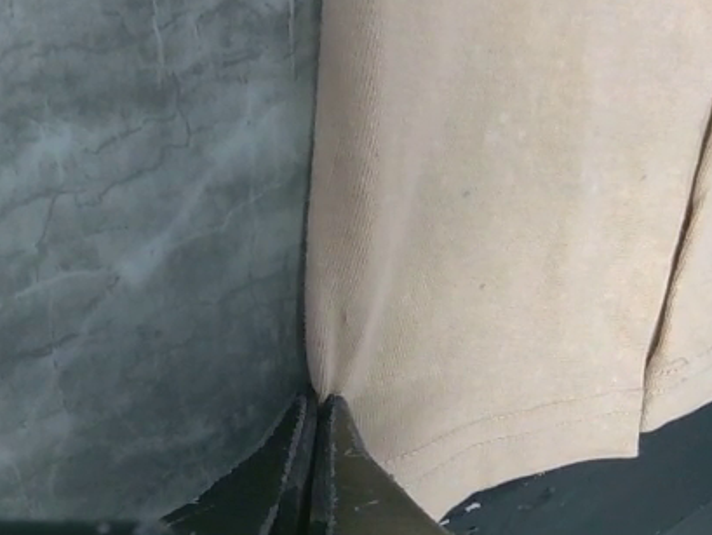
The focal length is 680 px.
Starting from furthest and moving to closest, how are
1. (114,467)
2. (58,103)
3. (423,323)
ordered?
1. (423,323)
2. (114,467)
3. (58,103)

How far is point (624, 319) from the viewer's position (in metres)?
0.194

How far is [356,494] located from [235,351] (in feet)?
0.181

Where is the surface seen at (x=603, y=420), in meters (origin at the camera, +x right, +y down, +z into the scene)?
(0.075, 0.046, 0.202)

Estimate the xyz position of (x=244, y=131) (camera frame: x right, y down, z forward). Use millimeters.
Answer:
(-19, -23, 121)

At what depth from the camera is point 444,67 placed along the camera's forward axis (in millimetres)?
138

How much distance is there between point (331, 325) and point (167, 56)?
0.062 m

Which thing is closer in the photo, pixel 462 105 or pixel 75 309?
pixel 75 309

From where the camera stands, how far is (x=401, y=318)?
15.4cm

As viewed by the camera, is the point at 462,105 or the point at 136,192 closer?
the point at 136,192

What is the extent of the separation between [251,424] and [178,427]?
16 millimetres

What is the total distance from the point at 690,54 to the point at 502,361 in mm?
89

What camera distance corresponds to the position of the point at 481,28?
13.9cm

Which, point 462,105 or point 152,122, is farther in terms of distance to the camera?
point 462,105

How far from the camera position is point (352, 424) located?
122 mm

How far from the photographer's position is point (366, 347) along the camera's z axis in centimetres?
15.0

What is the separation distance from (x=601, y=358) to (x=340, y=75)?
116 millimetres

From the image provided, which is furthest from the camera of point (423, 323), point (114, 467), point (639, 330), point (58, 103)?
point (639, 330)

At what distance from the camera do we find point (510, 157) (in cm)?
15.5

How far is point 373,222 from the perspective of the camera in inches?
5.50

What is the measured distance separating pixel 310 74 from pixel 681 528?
0.253m

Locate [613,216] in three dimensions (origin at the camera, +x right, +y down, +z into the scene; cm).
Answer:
(6.7, -1.3, 17.9)

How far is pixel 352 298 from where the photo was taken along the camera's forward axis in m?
0.144
